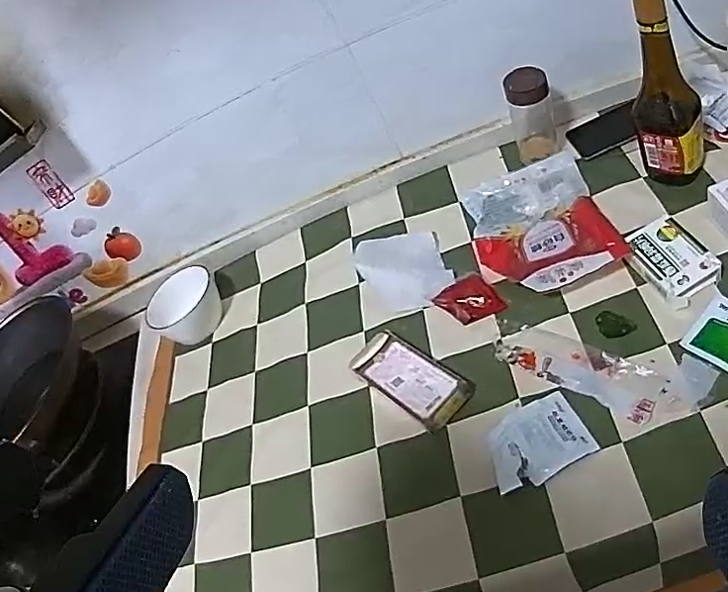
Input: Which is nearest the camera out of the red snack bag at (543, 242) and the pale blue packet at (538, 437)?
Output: pale blue packet
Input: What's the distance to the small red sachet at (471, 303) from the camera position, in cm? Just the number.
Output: 62.9
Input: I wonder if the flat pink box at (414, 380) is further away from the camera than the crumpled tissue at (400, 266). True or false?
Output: False
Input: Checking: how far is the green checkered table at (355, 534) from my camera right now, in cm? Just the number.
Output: 51.8
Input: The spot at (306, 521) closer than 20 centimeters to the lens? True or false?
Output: False
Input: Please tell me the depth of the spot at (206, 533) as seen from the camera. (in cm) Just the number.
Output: 58.9
